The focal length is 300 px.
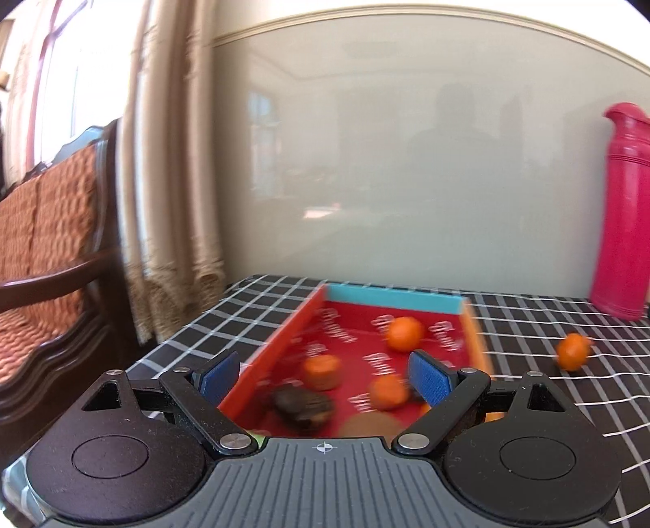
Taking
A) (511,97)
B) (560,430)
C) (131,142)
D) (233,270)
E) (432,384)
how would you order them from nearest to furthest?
(560,430), (432,384), (511,97), (131,142), (233,270)

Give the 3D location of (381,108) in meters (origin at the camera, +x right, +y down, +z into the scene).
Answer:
(0.097, -0.298, 0.458)

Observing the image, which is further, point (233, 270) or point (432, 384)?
point (233, 270)

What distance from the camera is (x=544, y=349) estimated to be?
0.944 ft

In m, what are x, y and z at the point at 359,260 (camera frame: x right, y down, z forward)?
(0.062, -0.037, 0.553)

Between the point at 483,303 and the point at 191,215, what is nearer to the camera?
the point at 483,303

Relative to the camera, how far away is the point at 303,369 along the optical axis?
10.87 inches

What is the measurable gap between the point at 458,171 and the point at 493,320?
25.5 centimetres

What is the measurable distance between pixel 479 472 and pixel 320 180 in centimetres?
53.2

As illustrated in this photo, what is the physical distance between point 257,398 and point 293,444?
6.02 inches

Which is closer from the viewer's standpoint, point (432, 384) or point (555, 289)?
point (432, 384)

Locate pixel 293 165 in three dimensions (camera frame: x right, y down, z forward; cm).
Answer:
(-6.0, -21.3, 53.5)

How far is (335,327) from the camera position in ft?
1.165

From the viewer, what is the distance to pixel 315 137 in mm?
506

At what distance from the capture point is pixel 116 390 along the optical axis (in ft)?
0.251

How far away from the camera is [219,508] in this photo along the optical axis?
39 millimetres

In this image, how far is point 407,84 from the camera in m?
0.430

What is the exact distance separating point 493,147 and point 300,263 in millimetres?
420

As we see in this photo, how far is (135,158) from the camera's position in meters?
0.439

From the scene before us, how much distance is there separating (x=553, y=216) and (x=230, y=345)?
55.3cm

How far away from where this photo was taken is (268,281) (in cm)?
52.6

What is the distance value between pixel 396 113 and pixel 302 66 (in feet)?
0.669

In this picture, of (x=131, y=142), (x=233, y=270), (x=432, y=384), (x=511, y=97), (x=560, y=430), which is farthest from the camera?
(x=233, y=270)
